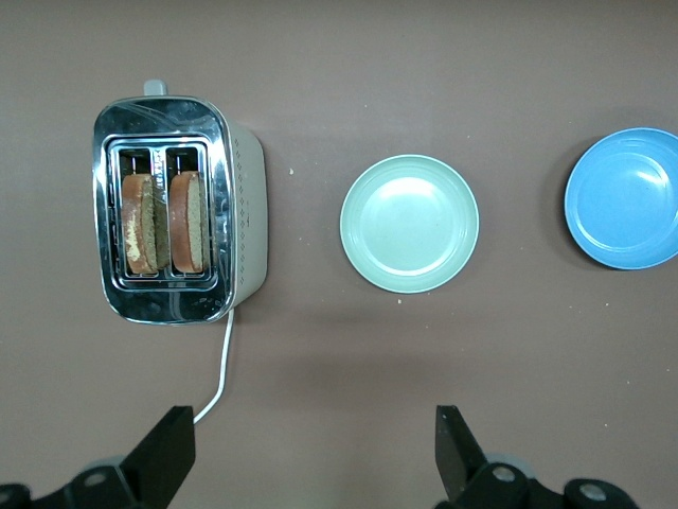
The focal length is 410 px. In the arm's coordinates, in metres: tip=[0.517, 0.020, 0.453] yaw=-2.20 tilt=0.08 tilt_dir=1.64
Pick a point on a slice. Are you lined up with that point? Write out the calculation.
Slice: pixel (184, 190)
Where the gripper would land: (353, 260)
Error right in the picture ≈ -0.158 m
Error up in the picture ≈ 0.100 m
Picture right, in the arm's axes = (cos(yaw), sin(yaw)) = (cos(-2.20), sin(-2.20)) = (-0.589, -0.808)
Picture up, in the arm's axes = (-sin(yaw), cos(yaw)) = (0.808, -0.589)
Move = error right × picture right + error up × picture up = -0.158 × (-0.589, -0.808) + 0.100 × (0.808, -0.589) = (0.174, 0.069) m
New position = tip + move = (0.517, 0.020) + (0.174, 0.069) = (0.691, 0.089) m
Distance to move = √(0.174² + 0.069²) = 0.187 m
Lined up (within 0.02 m)? 0.187 ≥ 0.02, so no
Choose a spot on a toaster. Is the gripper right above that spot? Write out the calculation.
Toaster: pixel (161, 135)
Where the gripper would land: (353, 260)
Error right in the picture ≈ -0.193 m
Error up in the picture ≈ 0.159 m
Picture right, in the arm's axes = (cos(yaw), sin(yaw)) = (cos(-2.20), sin(-2.20)) = (-0.589, -0.808)
Picture up, in the arm's axes = (-sin(yaw), cos(yaw)) = (0.808, -0.589)
Move = error right × picture right + error up × picture up = -0.193 × (-0.589, -0.808) + 0.159 × (0.808, -0.589) = (0.242, 0.062) m
New position = tip + move = (0.517, 0.020) + (0.242, 0.062) = (0.759, 0.082) m
Distance to move = √(0.242² + 0.062²) = 0.250 m
Lined up (within 0.02 m)? 0.250 ≥ 0.02, so no
